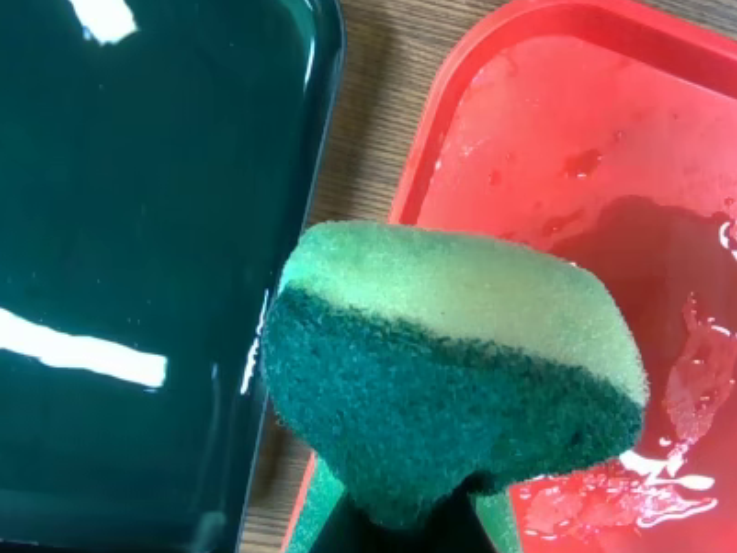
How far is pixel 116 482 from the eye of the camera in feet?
0.87

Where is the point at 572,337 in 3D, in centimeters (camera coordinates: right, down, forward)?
(2.6, 0.8, 7.6)

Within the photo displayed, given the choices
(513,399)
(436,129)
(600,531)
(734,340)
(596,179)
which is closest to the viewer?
(513,399)

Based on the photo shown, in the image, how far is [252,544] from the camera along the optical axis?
28.7 cm

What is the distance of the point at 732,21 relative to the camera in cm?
20.6

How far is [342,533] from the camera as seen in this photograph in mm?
71

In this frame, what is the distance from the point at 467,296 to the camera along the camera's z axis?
3.02 inches

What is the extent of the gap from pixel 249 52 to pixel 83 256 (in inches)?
3.79

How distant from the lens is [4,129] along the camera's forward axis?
206 millimetres

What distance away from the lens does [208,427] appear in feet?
0.85

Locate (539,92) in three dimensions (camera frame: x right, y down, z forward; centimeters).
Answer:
(6.1, -6.5, 21.0)

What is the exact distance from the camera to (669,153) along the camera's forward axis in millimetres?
221

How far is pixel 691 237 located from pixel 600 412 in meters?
0.20

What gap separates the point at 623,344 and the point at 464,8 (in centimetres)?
15.8

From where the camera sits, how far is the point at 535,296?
79 mm

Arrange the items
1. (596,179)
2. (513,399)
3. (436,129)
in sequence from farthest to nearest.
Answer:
(596,179)
(436,129)
(513,399)

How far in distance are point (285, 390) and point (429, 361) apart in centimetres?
2.0

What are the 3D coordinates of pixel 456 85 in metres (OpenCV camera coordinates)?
(0.030, -0.064, 0.200)

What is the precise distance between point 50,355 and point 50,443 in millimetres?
44

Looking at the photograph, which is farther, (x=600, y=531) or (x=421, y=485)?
(x=600, y=531)

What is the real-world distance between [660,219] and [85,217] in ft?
0.71

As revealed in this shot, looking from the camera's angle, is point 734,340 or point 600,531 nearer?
point 734,340
